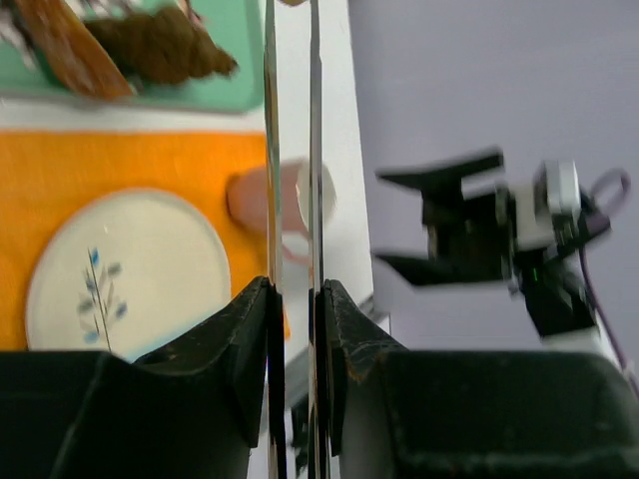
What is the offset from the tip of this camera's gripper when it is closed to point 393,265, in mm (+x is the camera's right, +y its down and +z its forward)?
(87, 6, 244)

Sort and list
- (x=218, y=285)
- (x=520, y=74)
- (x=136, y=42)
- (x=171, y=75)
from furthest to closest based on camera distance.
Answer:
1. (x=520, y=74)
2. (x=218, y=285)
3. (x=171, y=75)
4. (x=136, y=42)

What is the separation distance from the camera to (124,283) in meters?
0.346

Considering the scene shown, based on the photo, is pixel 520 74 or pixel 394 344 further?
pixel 520 74

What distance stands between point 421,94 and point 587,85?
27.2 cm

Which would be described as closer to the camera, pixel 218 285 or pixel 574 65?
pixel 218 285

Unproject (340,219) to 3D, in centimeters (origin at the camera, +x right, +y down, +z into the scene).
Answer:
(5.2, -4.4, 70.5)

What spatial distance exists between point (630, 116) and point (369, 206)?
0.455 metres

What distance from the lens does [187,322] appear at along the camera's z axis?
0.406 m

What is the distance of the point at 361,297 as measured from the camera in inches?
31.06

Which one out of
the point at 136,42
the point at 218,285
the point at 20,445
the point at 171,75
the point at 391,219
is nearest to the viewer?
the point at 20,445

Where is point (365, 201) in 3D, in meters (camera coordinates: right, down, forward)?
(0.110, -0.086, 0.798)

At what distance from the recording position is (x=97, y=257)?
0.324 m

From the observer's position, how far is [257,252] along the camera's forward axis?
503 millimetres

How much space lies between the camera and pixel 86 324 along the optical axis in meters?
0.318

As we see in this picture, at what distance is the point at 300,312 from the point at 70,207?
35.6 centimetres

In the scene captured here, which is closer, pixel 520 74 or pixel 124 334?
pixel 124 334

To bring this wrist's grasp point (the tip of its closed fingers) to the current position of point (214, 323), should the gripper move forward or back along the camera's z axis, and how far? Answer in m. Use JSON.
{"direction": "back", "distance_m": 0.051}

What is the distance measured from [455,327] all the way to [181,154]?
0.684 meters

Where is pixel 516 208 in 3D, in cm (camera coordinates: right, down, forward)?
(19.3, -3.3, 36.8)

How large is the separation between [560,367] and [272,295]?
0.108m

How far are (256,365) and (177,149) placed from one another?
33.4 centimetres

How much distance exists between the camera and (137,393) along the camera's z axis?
0.044 m

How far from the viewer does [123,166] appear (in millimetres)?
345

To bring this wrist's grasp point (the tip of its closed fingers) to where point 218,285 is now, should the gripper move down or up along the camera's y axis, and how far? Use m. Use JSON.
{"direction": "down", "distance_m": 0.031}

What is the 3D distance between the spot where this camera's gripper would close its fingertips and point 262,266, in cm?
36.7

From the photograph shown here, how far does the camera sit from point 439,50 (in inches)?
28.79
